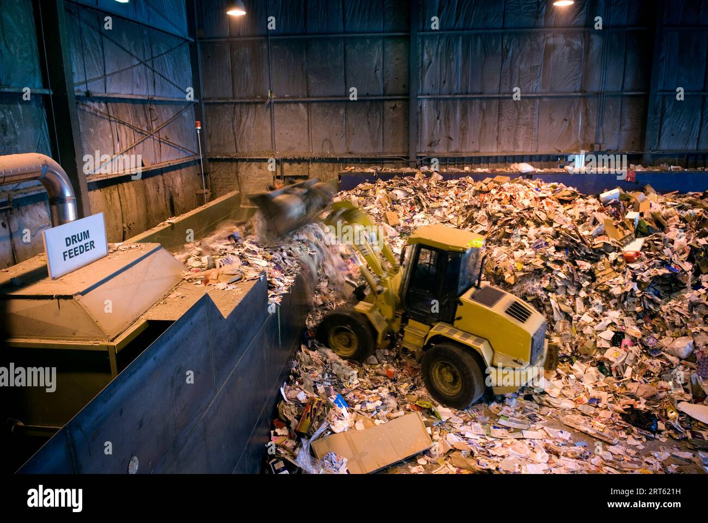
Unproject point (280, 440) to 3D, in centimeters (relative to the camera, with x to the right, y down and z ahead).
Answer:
(-84, 206, 548)

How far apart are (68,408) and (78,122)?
5517mm

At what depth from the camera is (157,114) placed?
34.2ft

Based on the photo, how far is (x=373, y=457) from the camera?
525 cm

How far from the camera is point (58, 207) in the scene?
14.0 feet

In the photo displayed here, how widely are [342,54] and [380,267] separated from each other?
7559 millimetres

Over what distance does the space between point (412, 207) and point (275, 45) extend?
18.3 ft

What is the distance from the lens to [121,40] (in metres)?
8.88

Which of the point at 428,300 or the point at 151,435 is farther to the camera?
the point at 428,300

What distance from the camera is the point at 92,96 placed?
8.02m

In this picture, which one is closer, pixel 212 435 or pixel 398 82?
pixel 212 435

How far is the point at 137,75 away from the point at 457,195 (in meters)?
7.27

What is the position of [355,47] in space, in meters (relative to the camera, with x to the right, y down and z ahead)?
(0.03, -5.42, 12.09)

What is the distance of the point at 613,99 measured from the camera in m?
11.9

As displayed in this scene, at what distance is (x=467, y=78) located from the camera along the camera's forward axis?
1210 cm

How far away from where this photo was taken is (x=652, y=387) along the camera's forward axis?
6.39 m

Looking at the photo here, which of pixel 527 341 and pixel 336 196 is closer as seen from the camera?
pixel 527 341

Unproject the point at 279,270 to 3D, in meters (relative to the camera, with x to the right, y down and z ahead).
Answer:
(-1.03, 0.12, 6.59)

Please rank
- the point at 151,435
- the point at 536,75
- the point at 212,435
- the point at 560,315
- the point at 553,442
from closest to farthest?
the point at 151,435, the point at 212,435, the point at 553,442, the point at 560,315, the point at 536,75

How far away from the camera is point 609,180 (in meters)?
10.8

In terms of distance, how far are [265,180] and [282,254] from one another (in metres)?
6.37

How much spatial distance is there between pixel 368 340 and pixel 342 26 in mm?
8758

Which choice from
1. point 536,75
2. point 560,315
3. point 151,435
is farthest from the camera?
point 536,75
